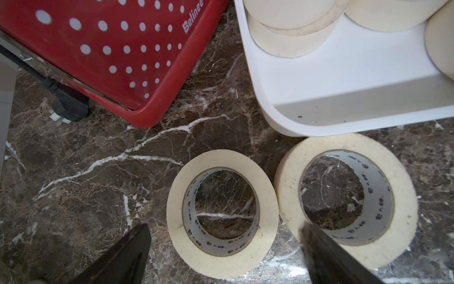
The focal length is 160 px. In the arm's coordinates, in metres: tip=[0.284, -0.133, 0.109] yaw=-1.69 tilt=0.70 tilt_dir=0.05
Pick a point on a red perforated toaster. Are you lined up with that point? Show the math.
Red perforated toaster: pixel (110, 49)
Where the gripper would land if it went straight down: (237, 205)
Offset right in the image ≈ -0.094 m
Offset up in the image ≈ 0.126 m
Image right, in the arm's axes = (cos(yaw), sin(yaw)) = (cos(-1.69), sin(-1.69)) = (-0.119, -0.993)
Image up, in the arm's axes = (-sin(yaw), cos(yaw)) = (0.993, -0.119)
Move = offset right × image right + offset up × image up = -0.094 × (-0.119, -0.993) + 0.126 × (0.993, -0.119) = (0.136, 0.078) m
Target = tip + move = (0.284, -0.133) + (0.136, 0.078) = (0.420, -0.055) m
Length of the move = √(0.136² + 0.078²) = 0.157 m
Lined up (within 0.02 m)? 0.157 ≥ 0.02, so no
